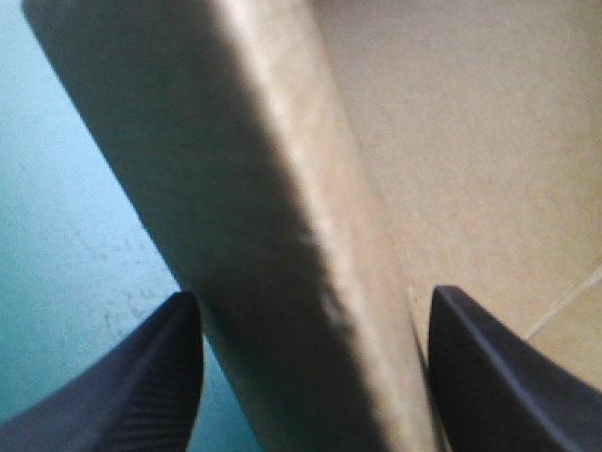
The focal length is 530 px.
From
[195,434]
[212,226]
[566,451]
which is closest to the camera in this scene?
[566,451]

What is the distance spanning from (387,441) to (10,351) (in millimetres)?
356

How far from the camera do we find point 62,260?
0.406 m

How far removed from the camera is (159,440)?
0.093 meters

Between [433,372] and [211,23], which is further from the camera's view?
[433,372]

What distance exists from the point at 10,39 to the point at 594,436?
528 mm

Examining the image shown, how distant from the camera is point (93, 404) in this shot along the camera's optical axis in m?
0.077

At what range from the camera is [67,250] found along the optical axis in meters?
0.410

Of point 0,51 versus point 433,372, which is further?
point 0,51

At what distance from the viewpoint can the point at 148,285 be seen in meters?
0.411

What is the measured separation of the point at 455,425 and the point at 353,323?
0.115ft

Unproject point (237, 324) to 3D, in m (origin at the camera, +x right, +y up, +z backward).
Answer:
(-0.013, -0.020, -0.114)

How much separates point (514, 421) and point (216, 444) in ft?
1.110

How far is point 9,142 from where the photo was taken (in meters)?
0.433

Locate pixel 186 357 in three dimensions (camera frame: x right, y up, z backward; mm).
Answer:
(-22, -25, -107)

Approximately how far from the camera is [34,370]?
1.236ft

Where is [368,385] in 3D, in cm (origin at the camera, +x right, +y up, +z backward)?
(1.1, -2.6, -9.1)

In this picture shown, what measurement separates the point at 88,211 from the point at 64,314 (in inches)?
3.15

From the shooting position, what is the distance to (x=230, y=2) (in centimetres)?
6.9

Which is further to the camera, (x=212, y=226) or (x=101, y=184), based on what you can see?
(x=101, y=184)

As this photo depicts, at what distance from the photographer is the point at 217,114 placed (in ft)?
0.255

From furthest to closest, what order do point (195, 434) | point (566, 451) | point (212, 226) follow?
point (195, 434), point (212, 226), point (566, 451)

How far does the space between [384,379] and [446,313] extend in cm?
2.1
